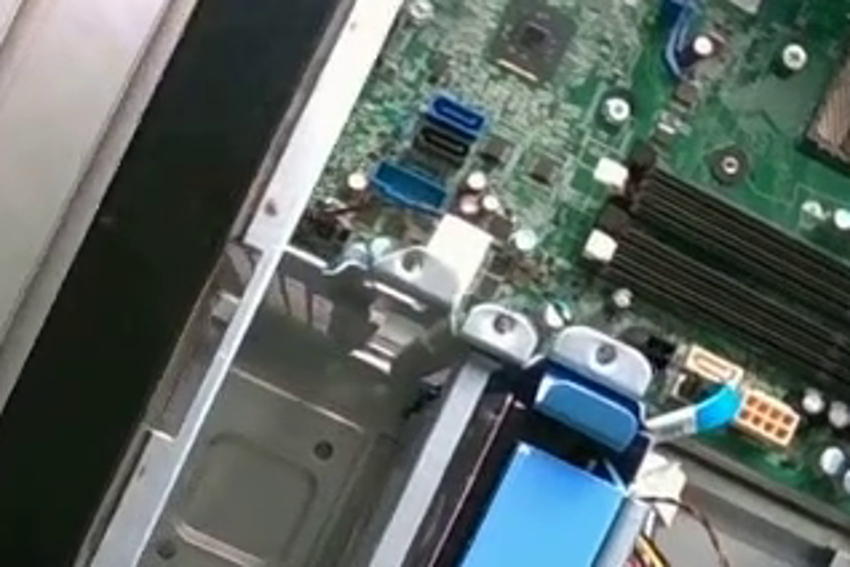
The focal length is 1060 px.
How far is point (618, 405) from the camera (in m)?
0.182
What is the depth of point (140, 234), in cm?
15.8
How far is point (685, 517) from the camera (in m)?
0.341
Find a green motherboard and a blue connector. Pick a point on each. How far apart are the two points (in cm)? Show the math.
Green motherboard: at (698, 33), depth ≈ 32.7 cm
Blue connector: at (402, 183), depth ≈ 31.7 cm
Gap across the image ≈ 10.5 cm
Depth gap = 32.7 − 31.7 = 1.0 cm
Straight-line distance = √(gap across the image² + depth gap²) = √(10.5² + 1.0²) = 10.5 cm
